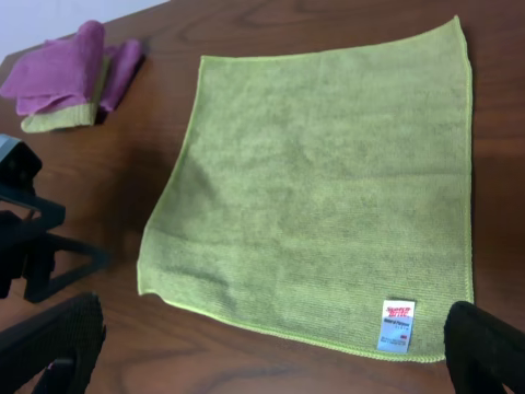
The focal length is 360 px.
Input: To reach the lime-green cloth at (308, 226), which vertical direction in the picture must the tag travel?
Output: up
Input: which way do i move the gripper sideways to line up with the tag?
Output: right
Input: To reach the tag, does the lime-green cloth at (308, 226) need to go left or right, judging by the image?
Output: right
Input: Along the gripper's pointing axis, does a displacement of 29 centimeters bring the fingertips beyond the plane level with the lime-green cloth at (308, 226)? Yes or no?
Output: yes
